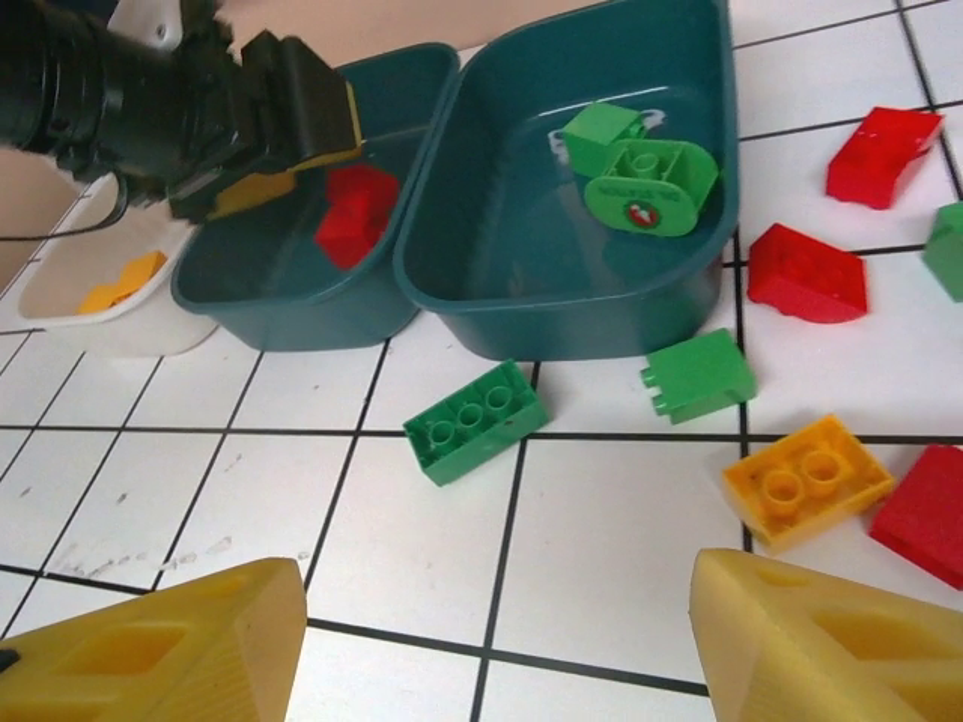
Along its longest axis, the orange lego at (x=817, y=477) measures 50mm.
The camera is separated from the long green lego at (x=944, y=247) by 251mm.
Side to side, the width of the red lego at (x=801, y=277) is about 35mm.
